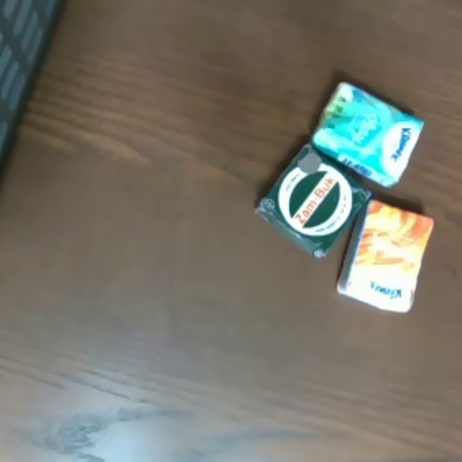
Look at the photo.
In this wrist photo, which way must the green packet at pixel (313, 203) be shifted sideways to sit at the horizontal centre?
Answer:
left
width of the green packet at pixel (313, 203) more than 5in?
Answer:
no
